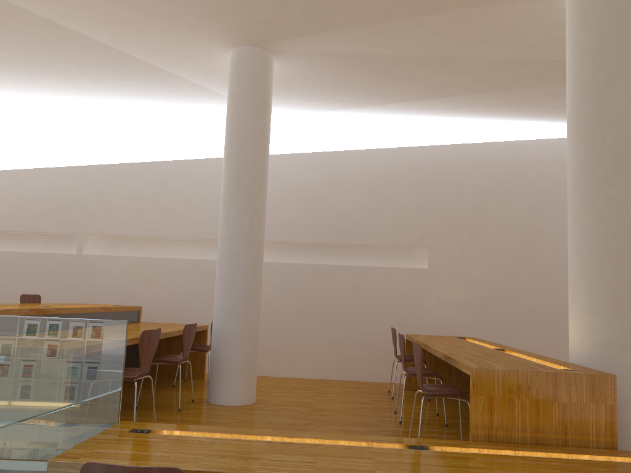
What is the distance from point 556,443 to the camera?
2890mm

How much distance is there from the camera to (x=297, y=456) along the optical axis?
2.46 metres

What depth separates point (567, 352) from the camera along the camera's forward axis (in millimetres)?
6452

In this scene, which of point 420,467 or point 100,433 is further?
point 100,433

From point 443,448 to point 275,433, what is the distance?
87 cm

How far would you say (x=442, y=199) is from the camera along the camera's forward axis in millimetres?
6745

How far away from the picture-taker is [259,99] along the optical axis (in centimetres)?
507

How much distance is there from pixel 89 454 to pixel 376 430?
2.28 m

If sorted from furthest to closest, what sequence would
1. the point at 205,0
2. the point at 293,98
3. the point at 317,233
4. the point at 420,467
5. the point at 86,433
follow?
the point at 317,233, the point at 293,98, the point at 205,0, the point at 86,433, the point at 420,467

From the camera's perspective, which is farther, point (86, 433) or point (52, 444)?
point (86, 433)

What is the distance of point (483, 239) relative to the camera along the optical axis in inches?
262

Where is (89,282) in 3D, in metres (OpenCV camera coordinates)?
(-2.84, 0.58, 6.85)

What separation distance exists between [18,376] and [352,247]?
4.51 meters

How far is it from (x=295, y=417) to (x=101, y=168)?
14.3 feet

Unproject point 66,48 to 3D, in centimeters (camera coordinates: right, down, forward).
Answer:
(-251, -190, 553)

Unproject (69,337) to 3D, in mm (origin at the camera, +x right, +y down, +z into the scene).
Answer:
(-1370, 562, 3048)

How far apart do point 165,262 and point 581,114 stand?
4977 millimetres

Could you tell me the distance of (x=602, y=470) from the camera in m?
2.46

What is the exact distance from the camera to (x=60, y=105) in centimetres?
693

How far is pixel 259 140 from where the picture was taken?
16.5ft

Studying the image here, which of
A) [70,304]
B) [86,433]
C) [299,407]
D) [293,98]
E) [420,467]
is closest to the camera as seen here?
[420,467]

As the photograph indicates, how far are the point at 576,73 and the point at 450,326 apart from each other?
3608 mm

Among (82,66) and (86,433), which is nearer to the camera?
(86,433)
